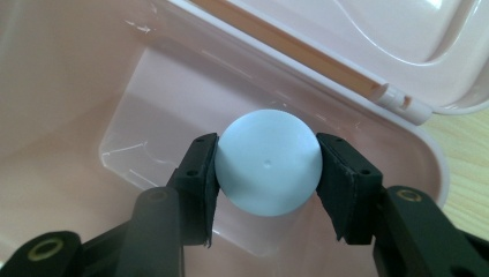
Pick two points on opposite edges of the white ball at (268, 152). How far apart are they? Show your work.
Actual size ≈ 3.8 cm
Edge pixels: (268, 110), (268, 215)
Apparent size = 215 − 110 = 105 px
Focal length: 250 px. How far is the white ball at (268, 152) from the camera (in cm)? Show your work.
Distance from the camera = focal length × actual size / apparent size = 250 × 3.8 / 105 = 9.0 cm
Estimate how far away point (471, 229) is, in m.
0.23
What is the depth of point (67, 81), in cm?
17.6
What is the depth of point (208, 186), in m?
0.08
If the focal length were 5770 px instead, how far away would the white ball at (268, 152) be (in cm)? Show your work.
Distance from the camera = focal length × actual size / apparent size = 5770 × 3.8 / 105 = 208.8 cm
